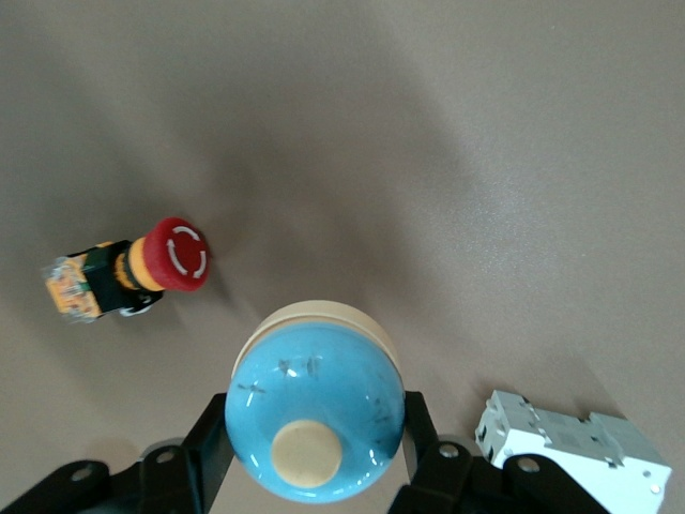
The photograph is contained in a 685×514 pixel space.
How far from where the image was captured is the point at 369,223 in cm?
20.7

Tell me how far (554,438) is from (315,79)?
7.87 inches

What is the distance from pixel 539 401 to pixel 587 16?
7.19 inches

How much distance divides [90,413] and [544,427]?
0.260 meters

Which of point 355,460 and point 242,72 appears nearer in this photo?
point 355,460

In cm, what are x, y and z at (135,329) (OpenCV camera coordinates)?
(-12.1, 4.1, 23.7)

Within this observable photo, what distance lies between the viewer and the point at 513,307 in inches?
8.15

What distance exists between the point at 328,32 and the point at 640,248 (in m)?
0.177

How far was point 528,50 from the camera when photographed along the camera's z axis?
0.592ft

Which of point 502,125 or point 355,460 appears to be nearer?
point 355,460

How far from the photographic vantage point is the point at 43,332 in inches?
9.66

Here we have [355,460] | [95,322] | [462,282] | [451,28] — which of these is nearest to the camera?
[355,460]

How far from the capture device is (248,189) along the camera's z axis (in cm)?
21.0

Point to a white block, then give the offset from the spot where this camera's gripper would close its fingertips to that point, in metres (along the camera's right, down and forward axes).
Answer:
(573, 443), offset (0.115, 0.025, 0.024)

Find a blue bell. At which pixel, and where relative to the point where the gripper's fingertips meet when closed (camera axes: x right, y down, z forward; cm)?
[317, 412], offset (0.3, -1.7, -5.0)

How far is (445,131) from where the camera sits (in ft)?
0.632

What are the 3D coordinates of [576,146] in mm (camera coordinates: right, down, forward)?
(105, -51, 187)

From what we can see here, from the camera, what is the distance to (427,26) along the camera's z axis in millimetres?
183

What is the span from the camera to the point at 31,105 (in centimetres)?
21.4
